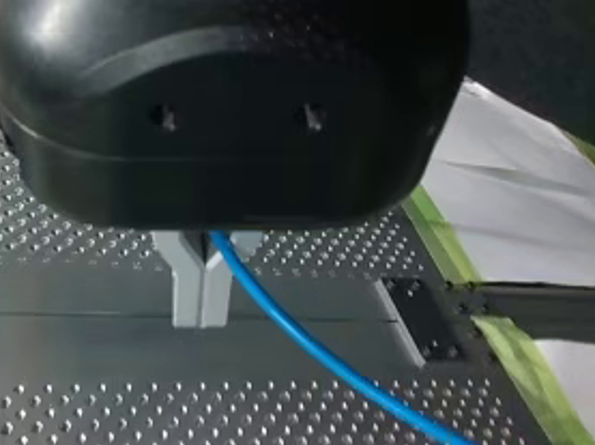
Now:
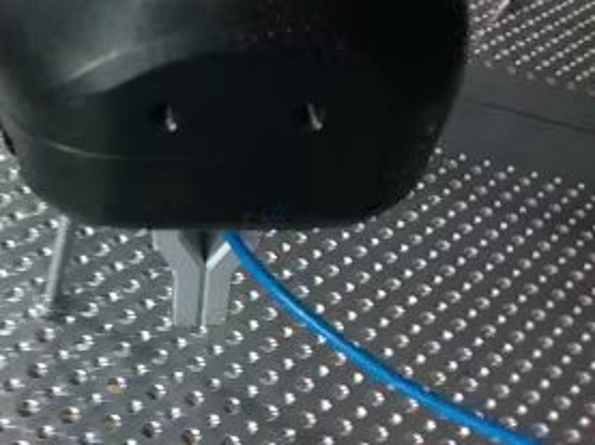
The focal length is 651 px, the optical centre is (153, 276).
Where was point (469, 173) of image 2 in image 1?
[161, 405]
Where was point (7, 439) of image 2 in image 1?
out of view
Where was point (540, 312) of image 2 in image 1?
out of view
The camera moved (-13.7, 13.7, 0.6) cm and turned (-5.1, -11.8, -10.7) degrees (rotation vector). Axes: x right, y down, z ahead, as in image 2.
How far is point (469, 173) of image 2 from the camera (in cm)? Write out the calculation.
Match in image 1: (161, 405)
Lens distortion: small
Corrected for the turn = (161, 405) rotated by (5.1, 11.8, 10.7) degrees = (276, 360)
Shift in x = 276 - 469 = -193 px
Pixels from centre = 276 - 153 = 123 px
Depth = (focal length * move right - pixels from centre * move ahead) / shift = (651 * (-13.7) - 123 * 0.6) / (-193) = (-8918.7 - 73.8) / (-193) = -8992.5 / (-193) = 46.6 cm
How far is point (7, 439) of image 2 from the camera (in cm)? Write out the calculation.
Match in image 1: out of view, so can't triangulate
Estimated depth ≈ 29.9 cm
